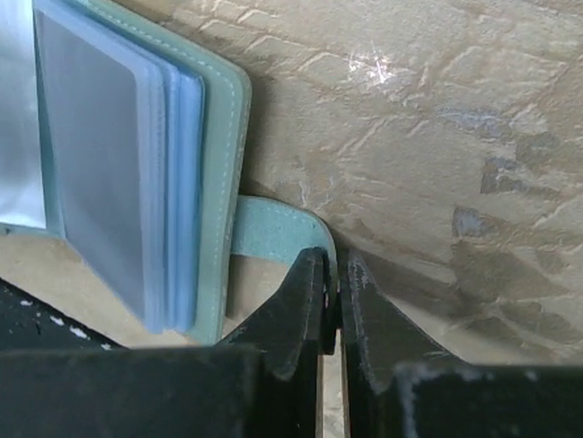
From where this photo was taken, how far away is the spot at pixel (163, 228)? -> About 15.0cm.
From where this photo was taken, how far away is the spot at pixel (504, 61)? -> About 10.5cm.
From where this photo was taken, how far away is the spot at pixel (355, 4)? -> About 11.5cm.
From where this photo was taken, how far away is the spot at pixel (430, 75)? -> About 11.4cm.
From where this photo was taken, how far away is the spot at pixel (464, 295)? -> About 13.7cm.
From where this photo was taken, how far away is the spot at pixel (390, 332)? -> About 8.8cm.
